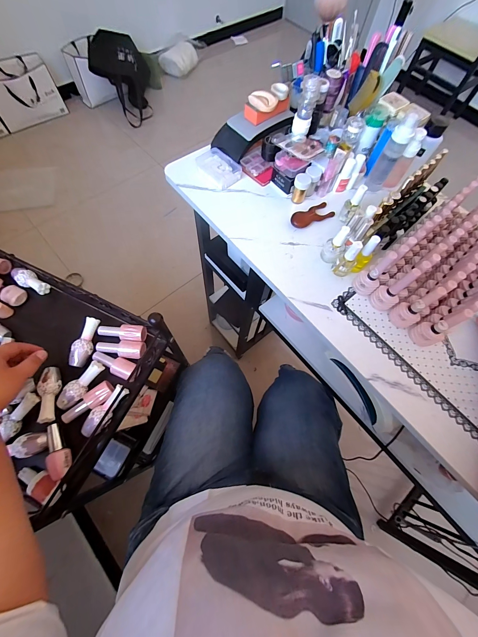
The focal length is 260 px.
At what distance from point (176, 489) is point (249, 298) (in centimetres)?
43.1

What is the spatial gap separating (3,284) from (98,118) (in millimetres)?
1761

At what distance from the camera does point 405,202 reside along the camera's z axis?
1.592ft

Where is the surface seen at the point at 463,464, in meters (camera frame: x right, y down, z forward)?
(0.310, 0.201, 0.360)

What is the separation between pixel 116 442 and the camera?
2.054ft

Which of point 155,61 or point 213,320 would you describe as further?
point 155,61

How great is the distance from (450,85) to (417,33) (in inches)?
18.41

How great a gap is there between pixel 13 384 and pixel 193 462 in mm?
316

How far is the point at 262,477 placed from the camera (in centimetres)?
44.5

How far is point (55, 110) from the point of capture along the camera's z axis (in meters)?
1.636

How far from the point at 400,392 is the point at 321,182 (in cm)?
41.0

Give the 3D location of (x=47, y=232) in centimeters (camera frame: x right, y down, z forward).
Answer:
(-98.5, -44.5, 134.8)

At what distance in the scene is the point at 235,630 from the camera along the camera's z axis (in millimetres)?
175

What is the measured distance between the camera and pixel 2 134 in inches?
60.61

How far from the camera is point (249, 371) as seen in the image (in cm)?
115.2

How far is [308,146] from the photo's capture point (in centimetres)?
48.3

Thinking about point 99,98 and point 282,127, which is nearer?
point 282,127

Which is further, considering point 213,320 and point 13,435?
point 213,320

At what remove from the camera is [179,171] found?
0.540 meters

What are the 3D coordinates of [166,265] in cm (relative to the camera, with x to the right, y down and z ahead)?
(-34.1, -25.3, 123.9)

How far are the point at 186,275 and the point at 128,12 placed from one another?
196.5 cm

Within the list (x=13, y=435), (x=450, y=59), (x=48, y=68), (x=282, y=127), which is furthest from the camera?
(x=450, y=59)

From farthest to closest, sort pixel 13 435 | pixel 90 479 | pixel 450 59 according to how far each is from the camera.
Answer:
pixel 450 59
pixel 90 479
pixel 13 435
